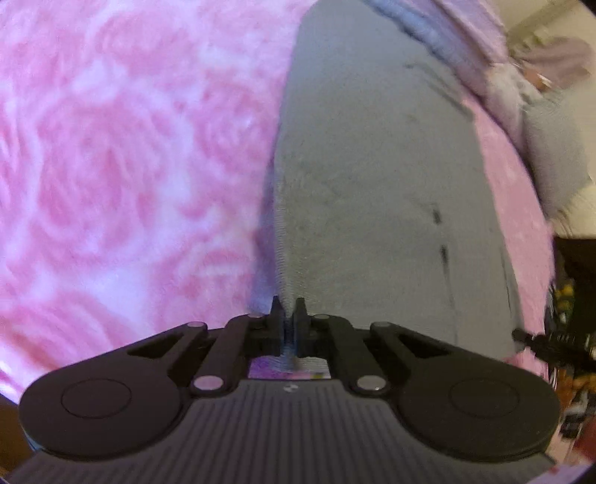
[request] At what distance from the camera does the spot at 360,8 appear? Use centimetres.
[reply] 43.2 cm.
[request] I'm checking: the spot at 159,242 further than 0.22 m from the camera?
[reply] No
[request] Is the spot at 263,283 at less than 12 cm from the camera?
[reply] No
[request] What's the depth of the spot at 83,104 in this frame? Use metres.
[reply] It's about 0.159 m away.
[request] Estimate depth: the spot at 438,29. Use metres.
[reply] Close to 0.468 m.
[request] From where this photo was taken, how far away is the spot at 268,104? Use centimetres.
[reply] Looks like 24.3 cm.
